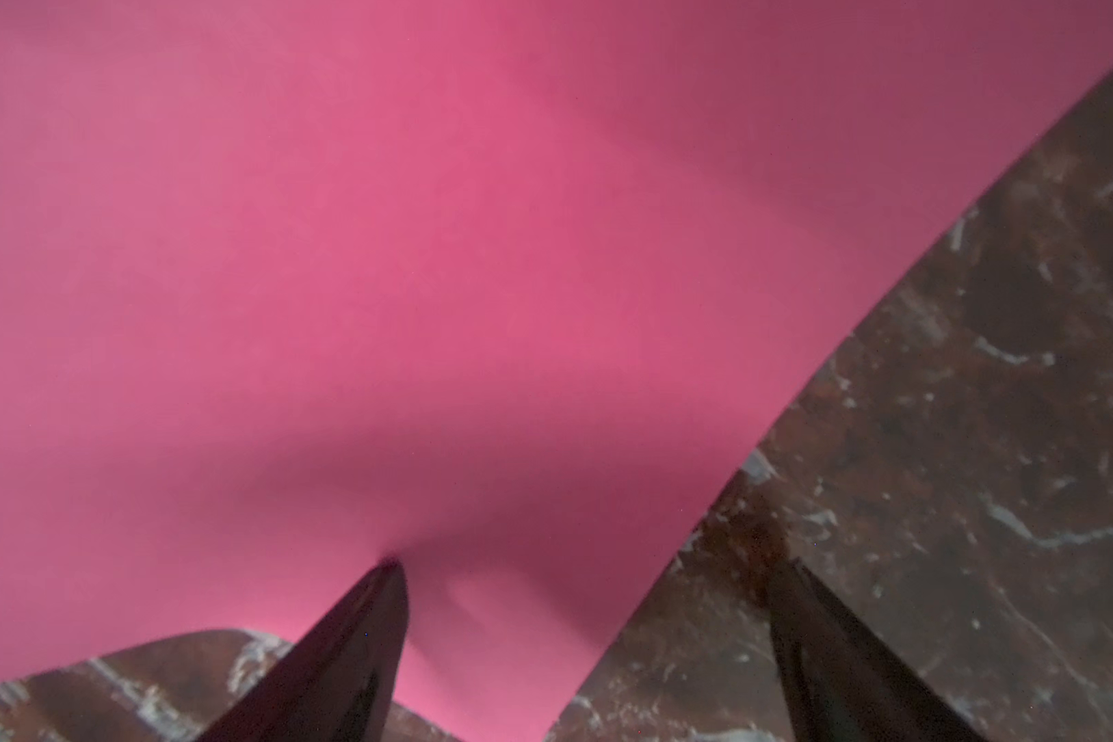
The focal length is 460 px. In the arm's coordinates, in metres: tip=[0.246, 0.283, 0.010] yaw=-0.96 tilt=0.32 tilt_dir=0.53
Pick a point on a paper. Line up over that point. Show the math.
Paper: at (423, 224)
Where the gripper would land: (585, 581)
Offset right in the picture ≈ -0.029 m
Offset up in the picture ≈ 0.068 m
Picture right, in the arm's axes = (cos(yaw), sin(yaw)) = (cos(-0.96), sin(-0.96)) = (0.574, -0.819)
Picture up, in the arm's axes = (-sin(yaw), cos(yaw)) = (0.819, 0.574)
Move = offset right · picture right + offset up · picture up = -0.029 · (0.574, -0.819) + 0.068 · (0.819, 0.574) = (0.039, 0.063) m
Goal = tip + move = (0.246, 0.283) + (0.039, 0.063) = (0.285, 0.346) m
Distance to move = √(0.039² + 0.063²) = 0.074 m
Lined up before the move (within 0.02 m)? 0.074 ≥ 0.02, so no
